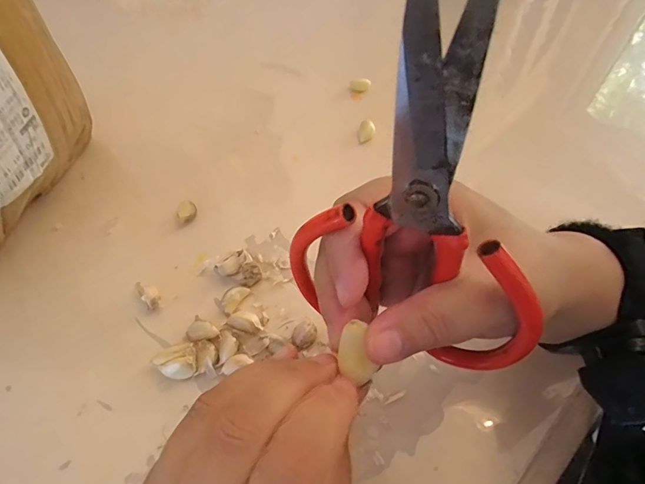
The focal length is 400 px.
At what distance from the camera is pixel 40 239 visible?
34.6 centimetres

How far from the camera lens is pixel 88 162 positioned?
397 mm

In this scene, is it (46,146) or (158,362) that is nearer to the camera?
(158,362)

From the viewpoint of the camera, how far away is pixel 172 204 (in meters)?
0.36

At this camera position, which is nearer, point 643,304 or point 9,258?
point 643,304

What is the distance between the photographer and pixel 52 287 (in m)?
0.32

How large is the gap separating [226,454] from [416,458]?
0.591 ft

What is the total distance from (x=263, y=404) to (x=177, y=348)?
0.562 feet

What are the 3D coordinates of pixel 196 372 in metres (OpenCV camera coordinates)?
(-0.086, 0.089, 0.274)

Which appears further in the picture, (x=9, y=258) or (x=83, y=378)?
(x=9, y=258)

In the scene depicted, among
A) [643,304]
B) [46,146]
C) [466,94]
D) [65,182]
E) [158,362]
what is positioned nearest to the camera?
[466,94]

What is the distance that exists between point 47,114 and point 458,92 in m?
0.32

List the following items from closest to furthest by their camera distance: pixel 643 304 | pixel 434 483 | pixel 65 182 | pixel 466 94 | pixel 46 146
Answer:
1. pixel 466 94
2. pixel 643 304
3. pixel 434 483
4. pixel 46 146
5. pixel 65 182

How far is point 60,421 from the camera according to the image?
0.27 metres

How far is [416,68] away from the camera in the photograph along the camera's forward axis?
0.10 meters

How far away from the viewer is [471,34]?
3.60 inches

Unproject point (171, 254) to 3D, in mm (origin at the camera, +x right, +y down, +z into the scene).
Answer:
(-126, 11, 334)

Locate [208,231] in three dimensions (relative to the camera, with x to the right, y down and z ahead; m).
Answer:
(-0.099, -0.009, 0.346)

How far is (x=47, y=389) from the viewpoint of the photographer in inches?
10.99

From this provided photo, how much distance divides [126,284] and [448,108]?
0.29 metres

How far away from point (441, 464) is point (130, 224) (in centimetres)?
30.6

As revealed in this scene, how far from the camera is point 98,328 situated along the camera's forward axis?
0.30 metres
